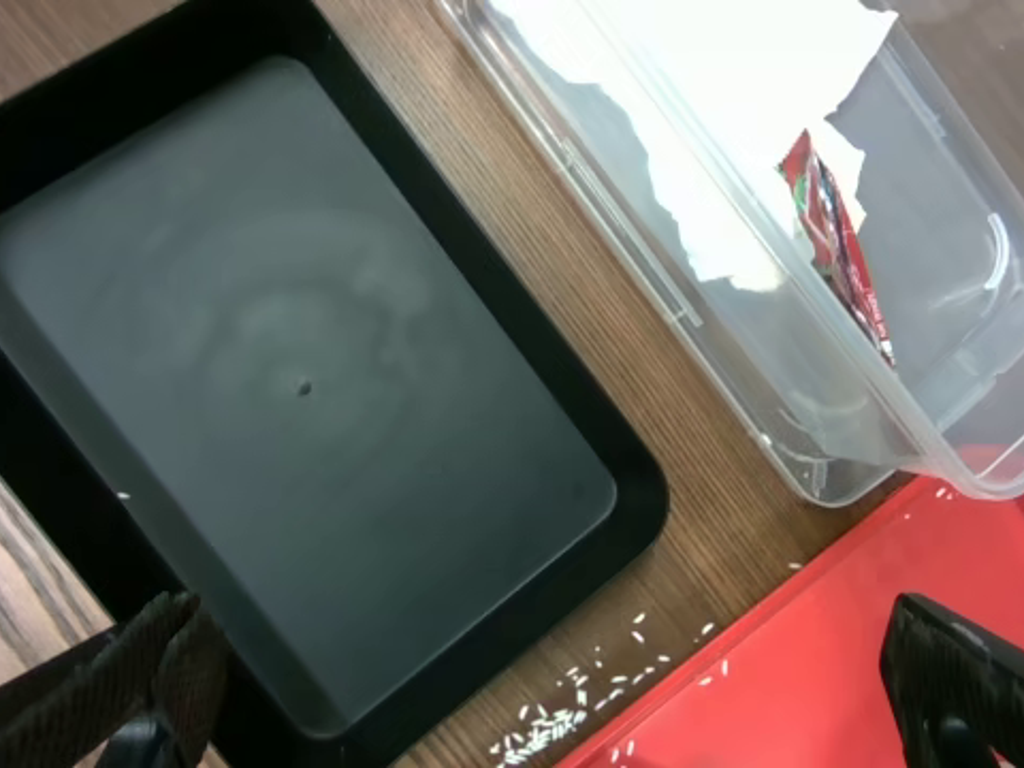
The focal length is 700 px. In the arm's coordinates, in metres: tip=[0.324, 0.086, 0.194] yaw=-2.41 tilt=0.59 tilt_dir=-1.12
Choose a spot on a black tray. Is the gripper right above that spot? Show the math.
Black tray: at (408, 493)
Where the gripper would land: (464, 515)
Offset right in the picture ≈ -0.023 m
Offset up in the picture ≈ 0.009 m
Picture right, in the arm's axes = (cos(yaw), sin(yaw)) = (cos(-2.41), sin(-2.41)) = (-0.744, -0.668)
Picture up, in the arm's axes = (-sin(yaw), cos(yaw)) = (0.668, -0.744)
Move = offset right × picture right + offset up × picture up = -0.023 × (-0.744, -0.668) + 0.009 × (0.668, -0.744) = (0.023, 0.009) m
New position = tip + move = (0.324, 0.086) + (0.023, 0.009) = (0.347, 0.095) m
Length of the move = √(0.023² + 0.009²) = 0.025 m
Lined up (within 0.02 m)? 0.025 ≥ 0.02, so no
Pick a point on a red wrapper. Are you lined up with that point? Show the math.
Red wrapper: at (839, 257)
Where the gripper would land: (464, 515)
Offset right in the picture ≈ 0.140 m
Offset up in the picture ≈ 0.104 m
Picture right, in the arm's axes = (cos(yaw), sin(yaw)) = (cos(-2.41), sin(-2.41)) = (-0.744, -0.668)
Picture up, in the arm's axes = (-sin(yaw), cos(yaw)) = (0.668, -0.744)
Move = offset right × picture right + offset up × picture up = 0.140 × (-0.744, -0.668) + 0.104 × (0.668, -0.744) = (-0.035, -0.171) m
New position = tip + move = (0.324, 0.086) + (-0.035, -0.171) = (0.289, -0.085) m
Length of the move = √((-0.035)² + (-0.171)²) = 0.175 m
Lined up (within 0.02 m)? 0.175 ≥ 0.02, so no
